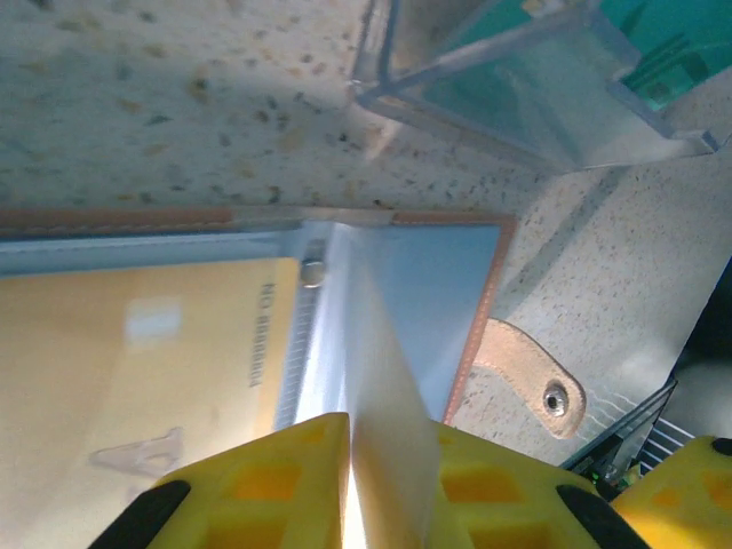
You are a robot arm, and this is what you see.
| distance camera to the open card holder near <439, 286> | 14 centimetres |
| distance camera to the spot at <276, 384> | 11 centimetres |
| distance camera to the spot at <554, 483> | 6 centimetres |
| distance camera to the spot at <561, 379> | 15 centimetres |
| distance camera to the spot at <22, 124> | 6 centimetres |
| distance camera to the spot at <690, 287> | 42 centimetres |
